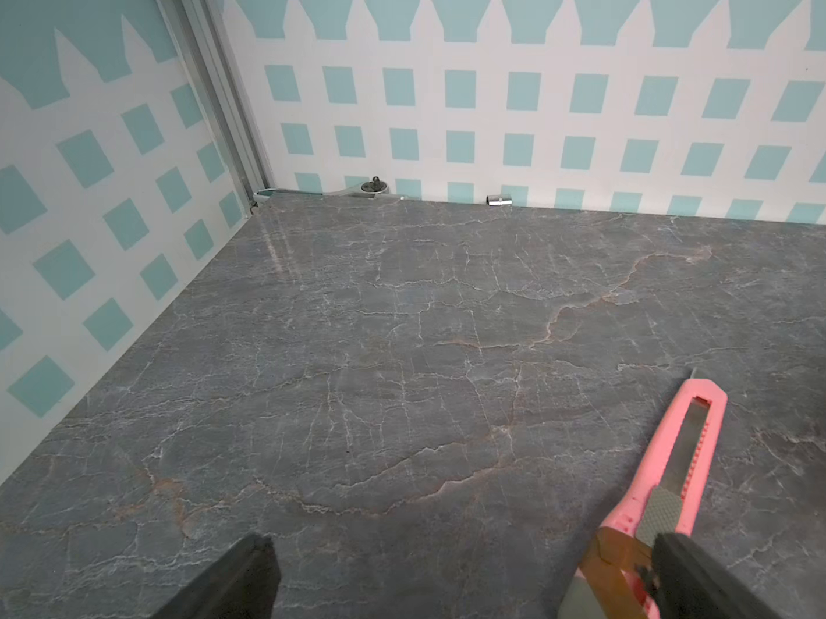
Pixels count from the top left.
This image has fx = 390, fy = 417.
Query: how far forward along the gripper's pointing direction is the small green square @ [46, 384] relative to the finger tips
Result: 6.5 in
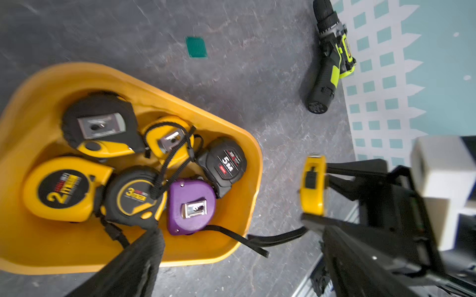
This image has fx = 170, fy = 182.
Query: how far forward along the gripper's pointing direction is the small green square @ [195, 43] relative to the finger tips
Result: 9.2 in
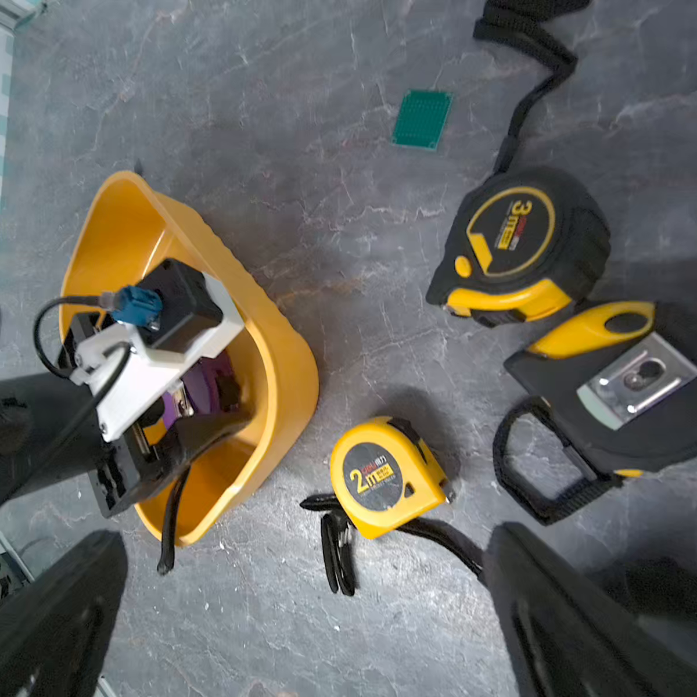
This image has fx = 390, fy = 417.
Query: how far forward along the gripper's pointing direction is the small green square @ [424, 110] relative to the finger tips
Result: 7.8 in
